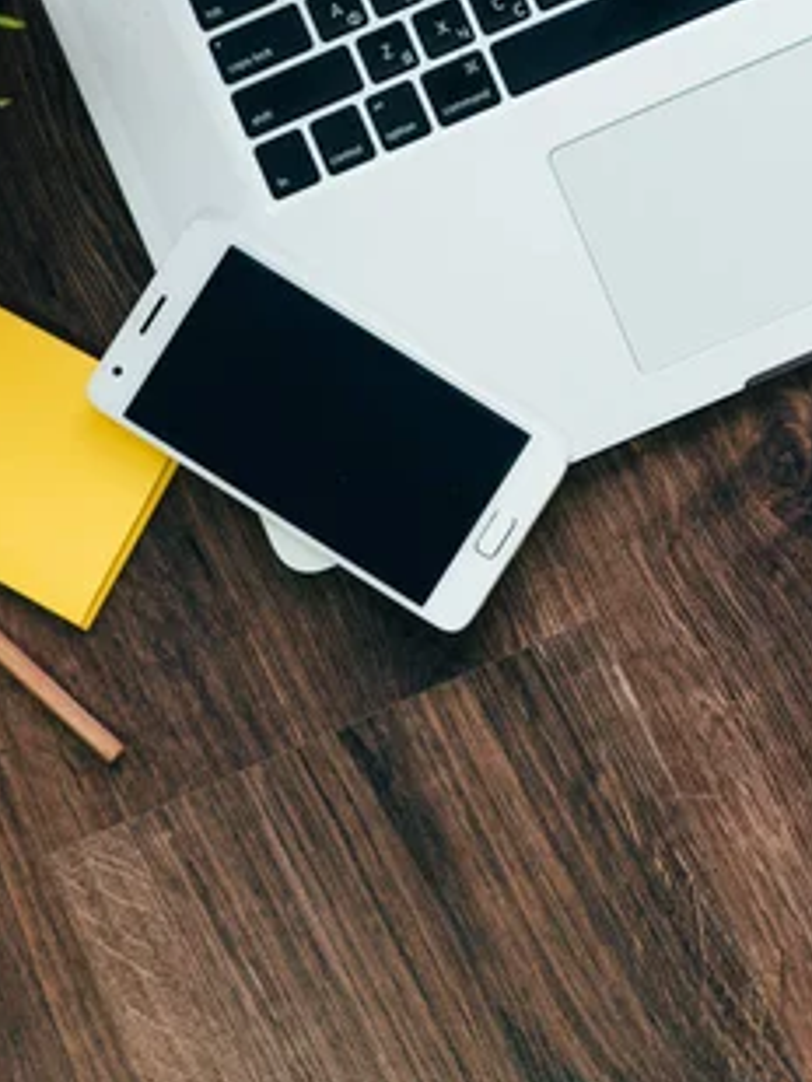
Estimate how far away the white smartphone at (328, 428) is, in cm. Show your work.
Opposite edges: (138, 302), (521, 549)
Physical span across the line of sight ≈ 18.1 cm
Span in the image = sqrt((521 - 138)^2 + (549 - 302)^2) = 456 px
Focal length ≈ 1720 px
Distance from the camera = focal length * physical span / span in the image = 1720 * 18.1 / 456 = 68.3 cm
